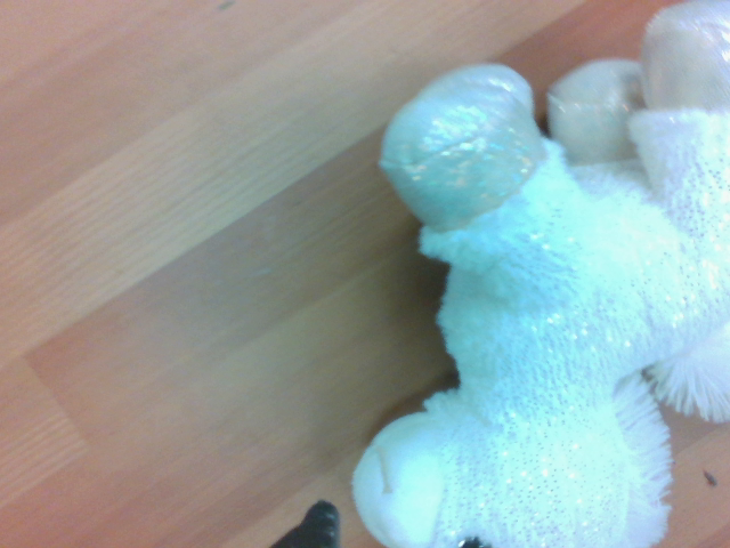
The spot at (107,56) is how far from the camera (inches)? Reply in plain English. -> The distance from the camera to the spot at (107,56) is 9.4 in.
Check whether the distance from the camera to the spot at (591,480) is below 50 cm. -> Yes.
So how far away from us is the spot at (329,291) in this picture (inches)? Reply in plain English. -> Looking through the camera, the spot at (329,291) is about 9.7 in away.
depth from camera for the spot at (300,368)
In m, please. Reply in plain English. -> The estimated depth of the spot at (300,368) from the camera is 0.247 m.
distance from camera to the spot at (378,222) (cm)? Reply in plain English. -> The z-distance from the camera to the spot at (378,222) is 24.7 cm.
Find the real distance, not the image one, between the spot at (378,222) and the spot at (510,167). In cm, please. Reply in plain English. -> The spot at (378,222) and the spot at (510,167) sit about 7.5 cm from each other.
